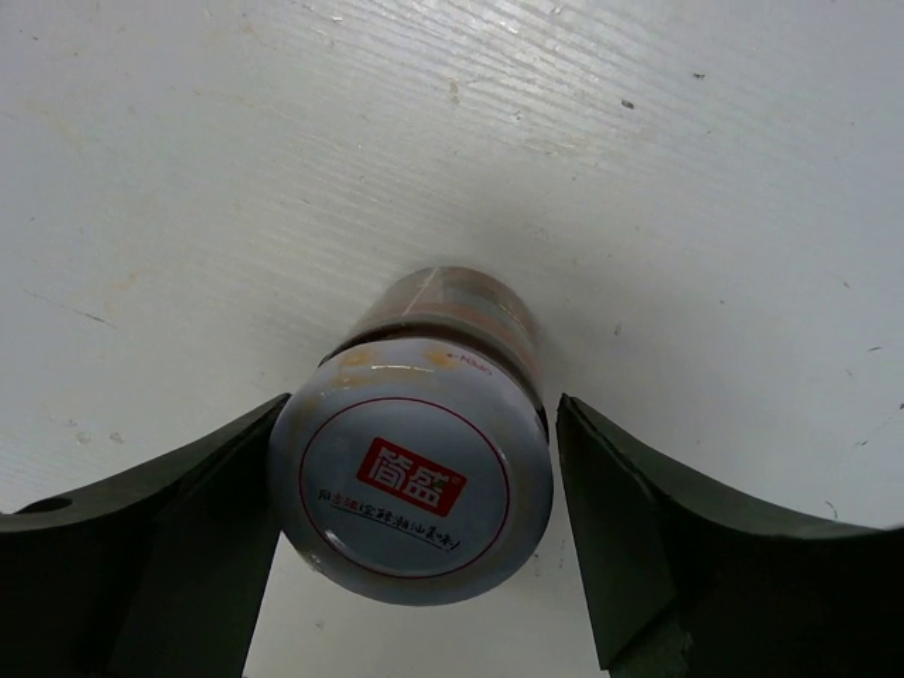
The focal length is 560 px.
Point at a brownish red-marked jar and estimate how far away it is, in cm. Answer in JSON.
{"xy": [413, 472], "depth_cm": 11.3}
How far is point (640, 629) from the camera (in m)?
0.087
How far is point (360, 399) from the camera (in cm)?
10.9
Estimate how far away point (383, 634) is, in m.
0.253
